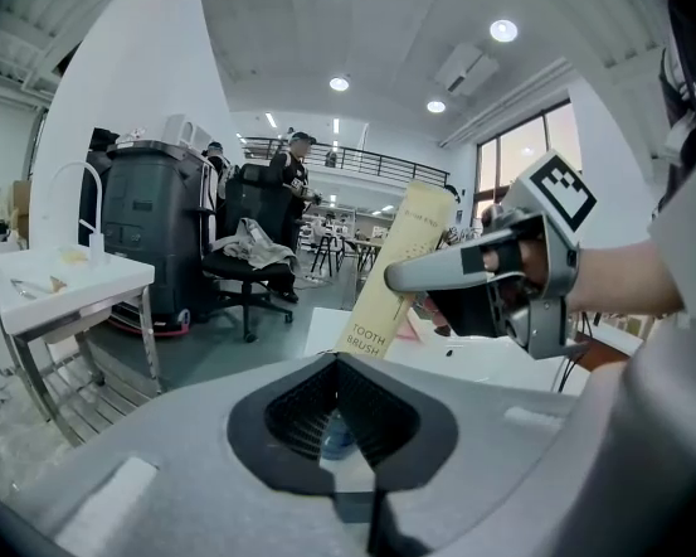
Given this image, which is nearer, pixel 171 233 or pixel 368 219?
pixel 171 233

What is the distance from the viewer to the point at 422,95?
3888 mm

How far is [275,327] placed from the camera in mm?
1235

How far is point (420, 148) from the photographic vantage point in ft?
17.704

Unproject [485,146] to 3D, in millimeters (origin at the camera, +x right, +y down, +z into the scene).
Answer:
(4386, -4033, 4438)

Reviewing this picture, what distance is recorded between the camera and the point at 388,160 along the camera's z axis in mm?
5529

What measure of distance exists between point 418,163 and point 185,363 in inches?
286.59

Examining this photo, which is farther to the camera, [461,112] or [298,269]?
[461,112]

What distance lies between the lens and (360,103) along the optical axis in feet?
14.484

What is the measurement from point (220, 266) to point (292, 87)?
6.440 metres

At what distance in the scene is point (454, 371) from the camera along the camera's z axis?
13.53 inches

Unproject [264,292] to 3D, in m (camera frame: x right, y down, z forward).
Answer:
(-0.684, 0.127, 1.494)

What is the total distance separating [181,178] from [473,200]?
22.119ft

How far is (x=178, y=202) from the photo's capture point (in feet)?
2.373

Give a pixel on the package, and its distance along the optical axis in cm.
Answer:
(383, 304), 16.2 cm

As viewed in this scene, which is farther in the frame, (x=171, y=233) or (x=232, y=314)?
(x=232, y=314)

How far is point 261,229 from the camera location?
1.247 meters

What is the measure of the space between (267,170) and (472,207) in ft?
19.673
